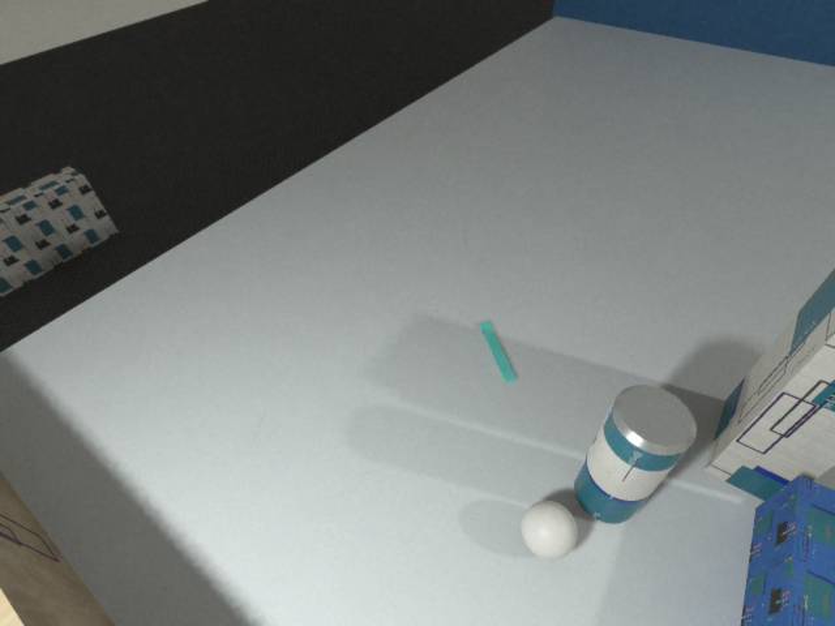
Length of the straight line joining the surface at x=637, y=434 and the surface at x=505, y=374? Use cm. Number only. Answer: 19.8
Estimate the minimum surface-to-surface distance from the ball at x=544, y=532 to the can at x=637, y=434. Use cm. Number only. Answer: 2.1
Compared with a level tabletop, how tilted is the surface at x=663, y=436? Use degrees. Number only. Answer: 0
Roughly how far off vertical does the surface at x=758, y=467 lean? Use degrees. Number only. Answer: 0
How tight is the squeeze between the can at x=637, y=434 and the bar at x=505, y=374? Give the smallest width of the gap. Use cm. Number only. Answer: 10.8
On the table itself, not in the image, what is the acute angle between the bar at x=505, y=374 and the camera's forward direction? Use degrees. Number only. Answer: 13
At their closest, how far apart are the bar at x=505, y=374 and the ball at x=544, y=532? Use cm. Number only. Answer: 13.4
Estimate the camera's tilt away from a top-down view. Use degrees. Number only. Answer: 42
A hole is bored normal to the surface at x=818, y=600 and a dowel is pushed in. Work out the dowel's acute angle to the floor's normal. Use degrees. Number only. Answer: 0
